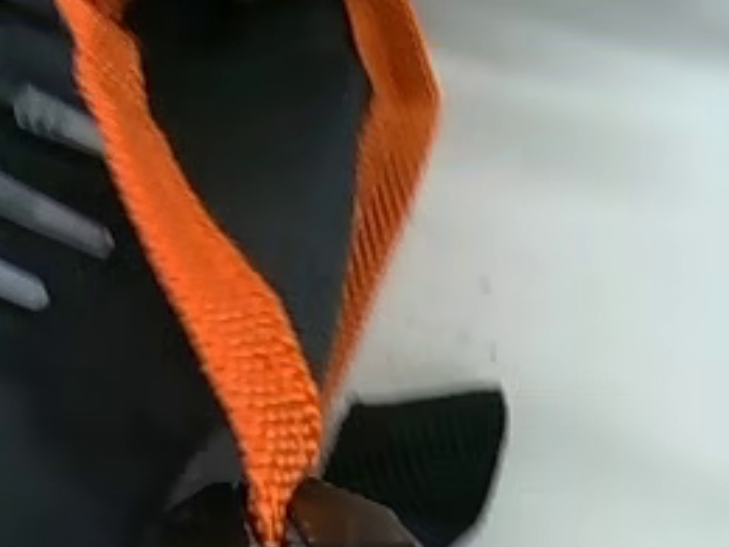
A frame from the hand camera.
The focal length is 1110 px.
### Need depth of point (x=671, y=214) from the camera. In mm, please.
172 millimeters

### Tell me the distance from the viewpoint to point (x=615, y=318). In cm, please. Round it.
16 centimeters

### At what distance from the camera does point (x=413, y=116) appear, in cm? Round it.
18 centimeters

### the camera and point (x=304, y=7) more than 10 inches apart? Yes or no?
no

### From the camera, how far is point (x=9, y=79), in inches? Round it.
7 inches

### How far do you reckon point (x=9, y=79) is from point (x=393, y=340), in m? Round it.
0.07 meters

